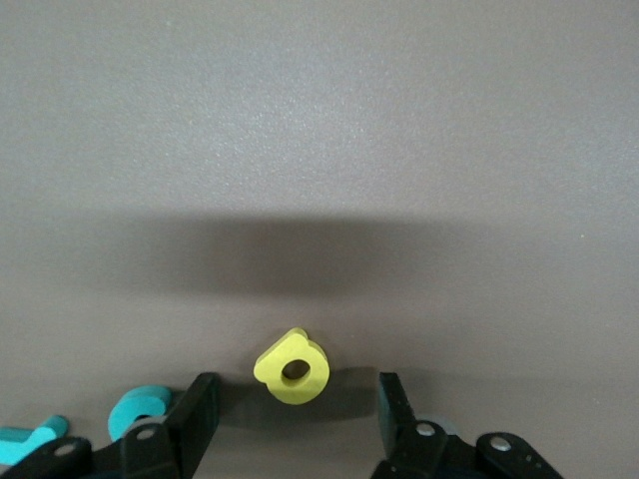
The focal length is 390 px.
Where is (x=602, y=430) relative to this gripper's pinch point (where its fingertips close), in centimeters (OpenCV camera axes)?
(13.2, 1.9, 0.2)

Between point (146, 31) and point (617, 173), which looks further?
point (617, 173)

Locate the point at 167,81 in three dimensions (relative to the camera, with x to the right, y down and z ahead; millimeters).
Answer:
(-54, -57, 134)

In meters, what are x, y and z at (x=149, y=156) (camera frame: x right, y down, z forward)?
(-0.062, -0.031, 0.137)

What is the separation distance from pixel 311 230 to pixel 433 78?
0.07 meters

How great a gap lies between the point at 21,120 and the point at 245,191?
0.260 feet

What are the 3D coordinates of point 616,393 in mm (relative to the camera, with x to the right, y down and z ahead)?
(126, 64, 165)

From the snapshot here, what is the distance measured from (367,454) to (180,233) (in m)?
0.12

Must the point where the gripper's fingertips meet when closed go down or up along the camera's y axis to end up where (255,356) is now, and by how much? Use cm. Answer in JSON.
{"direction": "up", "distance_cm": 1.9}

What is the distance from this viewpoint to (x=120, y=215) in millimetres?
139

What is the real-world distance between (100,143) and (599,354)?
21.3 cm

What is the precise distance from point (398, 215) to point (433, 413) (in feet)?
0.27

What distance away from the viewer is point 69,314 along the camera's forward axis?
141mm

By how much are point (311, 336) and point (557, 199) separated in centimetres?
11.2

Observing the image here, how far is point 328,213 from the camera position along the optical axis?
145 mm

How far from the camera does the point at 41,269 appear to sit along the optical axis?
139mm

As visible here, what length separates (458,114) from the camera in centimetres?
14.5

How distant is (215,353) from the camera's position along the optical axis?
0.485ft

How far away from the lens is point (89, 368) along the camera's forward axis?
14.4cm

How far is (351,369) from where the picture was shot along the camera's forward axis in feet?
0.50

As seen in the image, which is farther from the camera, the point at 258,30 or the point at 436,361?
the point at 436,361

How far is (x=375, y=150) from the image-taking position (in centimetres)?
14.4

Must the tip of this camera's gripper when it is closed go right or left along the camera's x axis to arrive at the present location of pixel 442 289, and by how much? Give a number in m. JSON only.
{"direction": "right", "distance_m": 0.058}

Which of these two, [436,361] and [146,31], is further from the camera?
[436,361]

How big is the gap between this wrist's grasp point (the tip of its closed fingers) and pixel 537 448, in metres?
0.11
